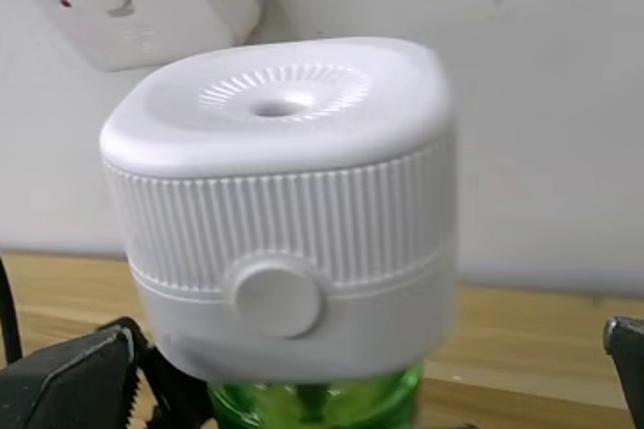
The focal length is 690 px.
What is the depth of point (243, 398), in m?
0.12
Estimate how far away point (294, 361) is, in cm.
10.6
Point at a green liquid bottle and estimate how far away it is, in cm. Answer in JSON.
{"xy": [266, 419], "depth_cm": 12.4}
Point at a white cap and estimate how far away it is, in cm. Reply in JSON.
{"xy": [282, 173], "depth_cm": 8.8}
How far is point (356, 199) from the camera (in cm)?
9.0
